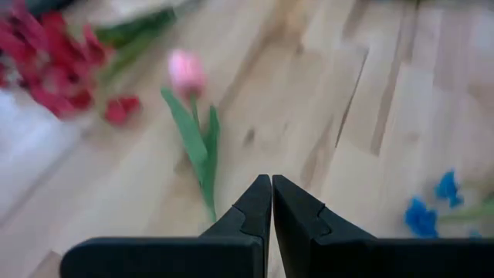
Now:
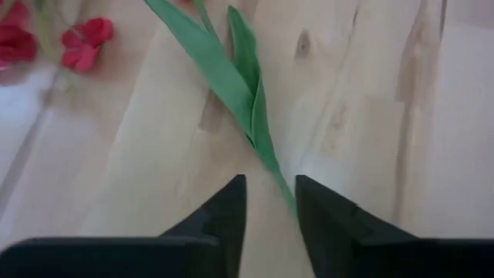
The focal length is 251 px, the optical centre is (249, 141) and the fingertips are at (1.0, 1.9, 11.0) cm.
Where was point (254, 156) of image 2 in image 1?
[201, 195]
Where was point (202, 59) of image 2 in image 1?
[185, 131]
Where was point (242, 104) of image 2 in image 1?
[201, 162]
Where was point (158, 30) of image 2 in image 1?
[164, 110]
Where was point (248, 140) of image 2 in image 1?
[199, 184]
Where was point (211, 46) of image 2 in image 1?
[192, 127]
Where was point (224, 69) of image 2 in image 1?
[195, 139]
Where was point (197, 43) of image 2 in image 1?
[184, 122]
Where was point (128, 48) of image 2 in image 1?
[145, 115]
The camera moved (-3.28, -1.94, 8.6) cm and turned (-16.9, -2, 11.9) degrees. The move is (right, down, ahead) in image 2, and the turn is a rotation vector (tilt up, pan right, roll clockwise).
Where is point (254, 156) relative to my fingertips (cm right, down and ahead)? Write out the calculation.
In image 1: (201, 195)
Lens distortion: small
Corrected for the turn = (201, 195) rotated by (16.9, 2, -11.9) degrees = (215, 128)
Parallax in x = 215 - 254 = -39 px
Pixels from centre = 215 - 249 = -34 px
Depth = (focal length × move right - pixels from centre × move ahead) / parallax = (251 × (-3.28) - (-34) × 8.6) / (-39) = (-823.28 - (-292.4)) / (-39) = -530.88 / (-39) = 13.6 cm
Right of the camera = (x - centre x) × depth / focal length = (254 - 249) × 13.6 / 251 = 0.3 cm
Down from the camera = (y - centre y) × depth / focal length = (156 - 141) × 13.6 / 251 = 0.8 cm
Offset = (right, down, depth) - fingertips = (0.3, 0.8, 13.6) - (1.0, 1.9, 11.0) = (-0.7, -1.1, 2.6) cm
Is that point where the fingertips would close? no
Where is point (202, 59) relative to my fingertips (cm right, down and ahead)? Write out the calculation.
In image 1: (185, 131)
Lens distortion: small
Corrected for the turn = (185, 131) rotated by (16.9, 2, -11.9) degrees = (183, 68)
Parallax in x = 183 - 202 = -19 px
Pixels from centre = 183 - 249 = -66 px
Depth = (focal length × move right - pixels from centre × move ahead) / parallax = (251 × (-3.28) - (-66) × 8.6) / (-19) = (-823.28 - (-567.6)) / (-19) = -255.68 / (-19) = 13.5 cm
Right of the camera = (x - centre x) × depth / focal length = (202 - 249) × 13.5 / 251 = -2.5 cm
Down from the camera = (y - centre y) × depth / focal length = (59 - 141) × 13.5 / 251 = -4.4 cm
Offset = (right, down, depth) - fingertips = (-2.5, -4.4, 13.5) - (1.0, 1.9, 11.0) = (-3.5, -6.3, 2.5) cm
Is that point where the fingertips would close? no
